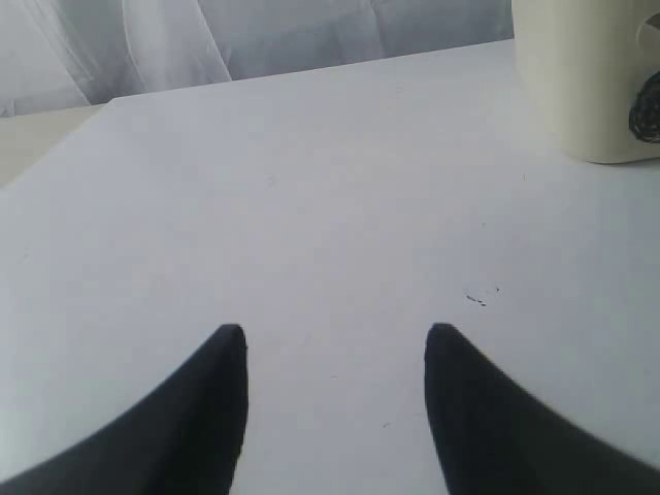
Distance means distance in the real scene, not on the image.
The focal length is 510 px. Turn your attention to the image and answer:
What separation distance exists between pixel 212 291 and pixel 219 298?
0.040 feet

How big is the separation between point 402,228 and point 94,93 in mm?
691

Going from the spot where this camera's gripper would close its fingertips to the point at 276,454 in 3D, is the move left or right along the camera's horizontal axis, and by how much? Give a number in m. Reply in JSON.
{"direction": "left", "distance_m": 0.027}

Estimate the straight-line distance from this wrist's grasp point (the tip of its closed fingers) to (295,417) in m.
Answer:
0.163

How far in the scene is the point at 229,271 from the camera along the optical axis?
0.385 m

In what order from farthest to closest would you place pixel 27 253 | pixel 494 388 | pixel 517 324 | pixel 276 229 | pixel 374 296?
pixel 27 253, pixel 276 229, pixel 374 296, pixel 517 324, pixel 494 388

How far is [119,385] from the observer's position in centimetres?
31.3

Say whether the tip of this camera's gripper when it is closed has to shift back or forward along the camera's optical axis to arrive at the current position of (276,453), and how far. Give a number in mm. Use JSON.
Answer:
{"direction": "forward", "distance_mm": 132}

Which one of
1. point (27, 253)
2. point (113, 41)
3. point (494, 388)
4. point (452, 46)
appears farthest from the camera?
point (113, 41)

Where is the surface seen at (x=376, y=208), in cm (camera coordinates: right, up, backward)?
(4.0, 1.3, -41.3)

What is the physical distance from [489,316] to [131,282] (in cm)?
27.1

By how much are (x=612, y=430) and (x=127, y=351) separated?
280 millimetres

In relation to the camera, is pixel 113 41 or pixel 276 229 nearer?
pixel 276 229

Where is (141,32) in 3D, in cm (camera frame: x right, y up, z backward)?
(-28.3, 29.2, -77.8)

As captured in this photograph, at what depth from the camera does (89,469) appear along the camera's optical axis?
6.4 cm

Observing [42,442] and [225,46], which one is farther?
[225,46]

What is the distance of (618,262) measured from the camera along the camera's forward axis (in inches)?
12.12

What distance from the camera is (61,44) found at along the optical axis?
814mm

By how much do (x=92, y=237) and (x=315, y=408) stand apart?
0.309 metres

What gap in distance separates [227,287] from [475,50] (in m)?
0.500

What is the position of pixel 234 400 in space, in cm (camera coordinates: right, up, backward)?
(-1.9, -3.6, -10.6)

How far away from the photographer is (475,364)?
9.6cm

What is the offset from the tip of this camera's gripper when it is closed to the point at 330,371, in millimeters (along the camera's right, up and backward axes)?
(0, -51, -166)

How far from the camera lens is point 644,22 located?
0.313m

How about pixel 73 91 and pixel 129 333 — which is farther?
pixel 73 91

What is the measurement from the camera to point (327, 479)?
0.235 metres

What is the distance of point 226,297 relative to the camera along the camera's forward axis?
36.0cm
